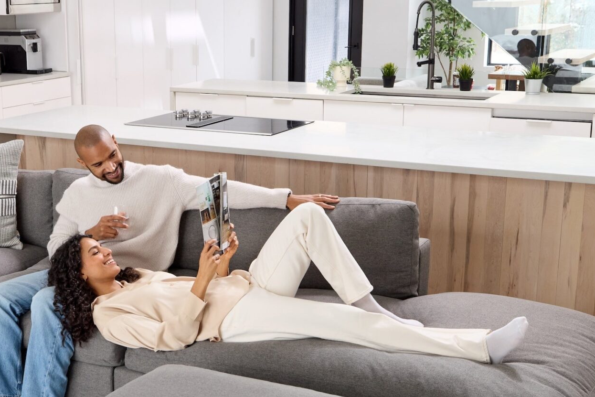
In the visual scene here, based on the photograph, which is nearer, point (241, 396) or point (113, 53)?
point (241, 396)

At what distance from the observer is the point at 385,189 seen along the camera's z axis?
3.81 m

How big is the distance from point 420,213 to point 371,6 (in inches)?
236

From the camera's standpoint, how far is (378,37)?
9.51 meters

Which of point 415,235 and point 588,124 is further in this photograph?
point 588,124

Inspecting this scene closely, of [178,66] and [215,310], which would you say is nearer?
[215,310]

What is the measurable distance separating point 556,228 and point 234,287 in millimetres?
1301

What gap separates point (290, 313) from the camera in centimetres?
281

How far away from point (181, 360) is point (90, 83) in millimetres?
4823

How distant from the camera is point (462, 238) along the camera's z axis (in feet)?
12.2

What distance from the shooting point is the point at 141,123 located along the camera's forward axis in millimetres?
4531

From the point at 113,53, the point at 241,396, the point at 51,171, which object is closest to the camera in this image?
the point at 241,396

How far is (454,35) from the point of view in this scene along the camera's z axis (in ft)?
28.1

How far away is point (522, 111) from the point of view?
17.6 feet

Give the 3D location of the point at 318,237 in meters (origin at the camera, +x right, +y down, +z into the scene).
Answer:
(0.06, 0.12, 2.85)

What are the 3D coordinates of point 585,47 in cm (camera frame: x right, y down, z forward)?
(171, -90, 586)

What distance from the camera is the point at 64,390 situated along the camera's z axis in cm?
296

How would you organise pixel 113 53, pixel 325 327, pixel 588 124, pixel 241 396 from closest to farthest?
pixel 241 396 < pixel 325 327 < pixel 588 124 < pixel 113 53

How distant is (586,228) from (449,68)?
10.9 ft

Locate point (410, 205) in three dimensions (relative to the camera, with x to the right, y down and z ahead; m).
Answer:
(0.39, 0.03, 3.28)

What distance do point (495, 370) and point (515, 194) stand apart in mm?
1124

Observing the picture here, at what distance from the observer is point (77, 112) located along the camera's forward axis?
507 cm

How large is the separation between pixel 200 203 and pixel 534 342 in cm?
128
